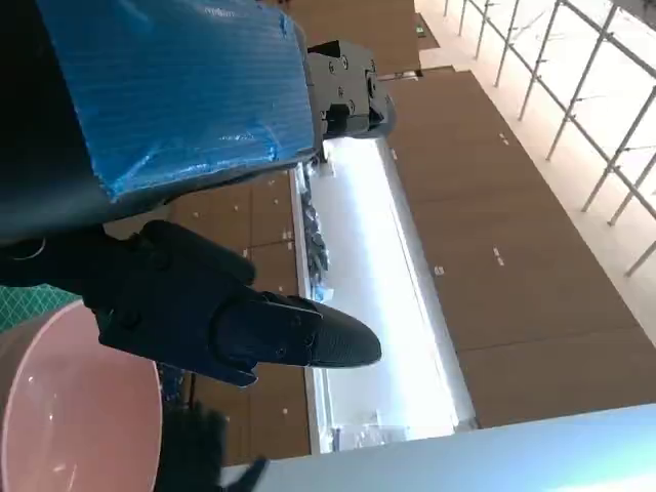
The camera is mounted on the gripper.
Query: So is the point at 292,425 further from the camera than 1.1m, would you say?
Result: Yes.
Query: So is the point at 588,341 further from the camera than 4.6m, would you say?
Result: No.
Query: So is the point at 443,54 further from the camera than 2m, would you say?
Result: Yes.
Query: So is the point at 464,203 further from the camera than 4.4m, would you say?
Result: No.
